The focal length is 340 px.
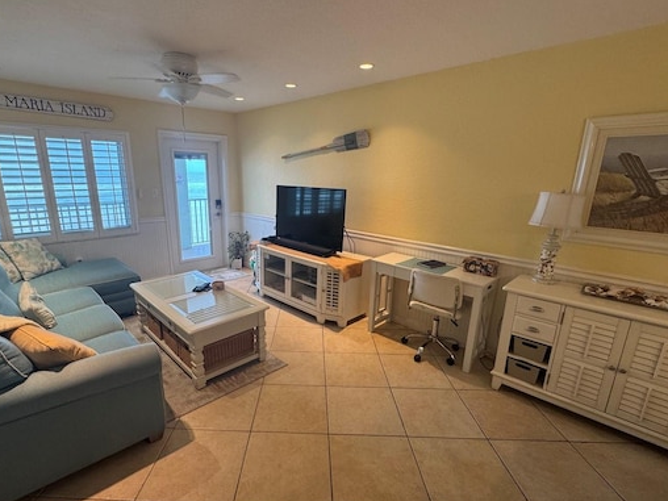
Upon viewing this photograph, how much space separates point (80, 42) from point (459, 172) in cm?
298

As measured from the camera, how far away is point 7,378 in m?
1.32

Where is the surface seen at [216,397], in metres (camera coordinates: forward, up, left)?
(2.26, -1.03, 0.83)

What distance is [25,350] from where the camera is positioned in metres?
1.43

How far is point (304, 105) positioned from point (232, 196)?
1.87 m

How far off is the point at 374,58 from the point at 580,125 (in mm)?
1479

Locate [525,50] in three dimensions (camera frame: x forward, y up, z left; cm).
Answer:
(257, 138, -131)

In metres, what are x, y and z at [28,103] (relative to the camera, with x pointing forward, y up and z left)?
(3.23, 1.50, 3.13)

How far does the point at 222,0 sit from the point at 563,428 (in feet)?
10.4

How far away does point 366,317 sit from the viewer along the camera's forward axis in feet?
11.9

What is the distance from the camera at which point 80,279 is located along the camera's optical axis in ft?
10.4

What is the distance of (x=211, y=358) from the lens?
2.43 m

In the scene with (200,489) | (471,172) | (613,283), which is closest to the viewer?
(200,489)

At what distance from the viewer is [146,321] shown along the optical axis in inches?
118

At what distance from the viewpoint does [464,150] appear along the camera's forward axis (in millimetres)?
2954

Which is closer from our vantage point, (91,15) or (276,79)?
(91,15)

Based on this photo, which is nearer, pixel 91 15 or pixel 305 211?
pixel 91 15

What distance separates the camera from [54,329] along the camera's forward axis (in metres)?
2.17

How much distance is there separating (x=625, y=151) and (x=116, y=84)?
4285 mm

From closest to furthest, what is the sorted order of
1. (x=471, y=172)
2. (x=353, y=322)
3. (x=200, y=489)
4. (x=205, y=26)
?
(x=200, y=489) < (x=205, y=26) < (x=471, y=172) < (x=353, y=322)

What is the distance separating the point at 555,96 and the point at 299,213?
239cm

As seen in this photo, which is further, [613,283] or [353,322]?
[353,322]

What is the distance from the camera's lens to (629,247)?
7.77 ft
